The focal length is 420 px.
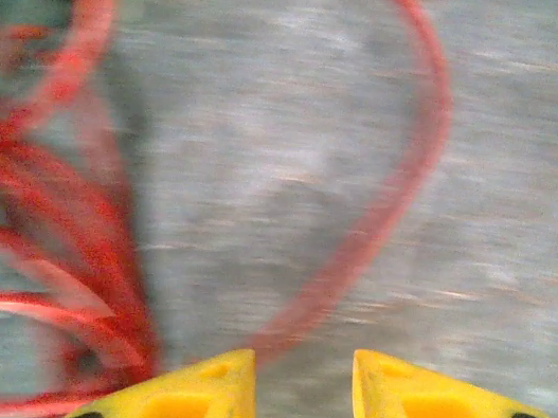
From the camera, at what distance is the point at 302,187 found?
0.345ft

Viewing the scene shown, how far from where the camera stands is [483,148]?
0.103m

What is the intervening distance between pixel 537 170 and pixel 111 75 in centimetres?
11.2

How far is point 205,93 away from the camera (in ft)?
0.353

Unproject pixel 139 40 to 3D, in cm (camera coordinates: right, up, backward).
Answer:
(-3.6, 4.3, -10.9)

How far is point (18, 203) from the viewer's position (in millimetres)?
108

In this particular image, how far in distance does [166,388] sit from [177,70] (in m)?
0.076

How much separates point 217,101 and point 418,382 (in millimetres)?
80

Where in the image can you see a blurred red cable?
(387, 207)

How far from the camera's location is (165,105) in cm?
10.8

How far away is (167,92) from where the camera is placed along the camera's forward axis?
108mm

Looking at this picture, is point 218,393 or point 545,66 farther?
point 545,66

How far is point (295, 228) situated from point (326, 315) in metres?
0.023

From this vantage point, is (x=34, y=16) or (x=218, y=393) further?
(x=34, y=16)

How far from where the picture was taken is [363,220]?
104 millimetres

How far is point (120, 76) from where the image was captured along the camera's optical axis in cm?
10.9

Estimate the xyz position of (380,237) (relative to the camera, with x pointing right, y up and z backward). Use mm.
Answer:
(26, -7, -103)
